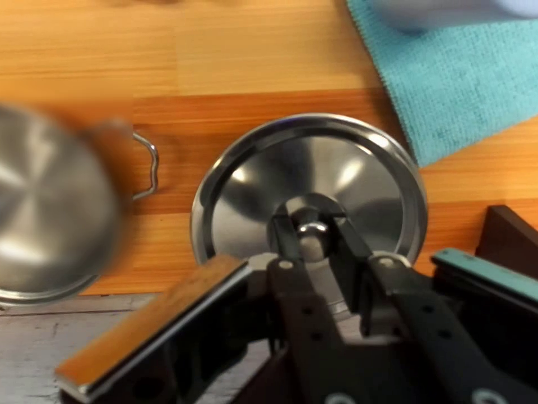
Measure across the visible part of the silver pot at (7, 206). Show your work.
Physical span: about 9.8 cm
Opposite edges: (3, 304), (30, 111)
Apparent span = sqrt((30 - 3)^2 + (304 - 111)^2) = 195 px
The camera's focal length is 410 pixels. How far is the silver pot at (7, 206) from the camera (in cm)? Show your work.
Distance = focal length * physical span / apparent span = 410 * 9.8 / 195 = 20.6 cm
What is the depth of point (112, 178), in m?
0.207
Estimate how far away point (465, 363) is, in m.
0.078
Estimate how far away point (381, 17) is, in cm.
16.9
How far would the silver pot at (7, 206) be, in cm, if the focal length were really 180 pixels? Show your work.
Distance = focal length * physical span / apparent span = 180 * 9.8 / 195 = 9.0 cm
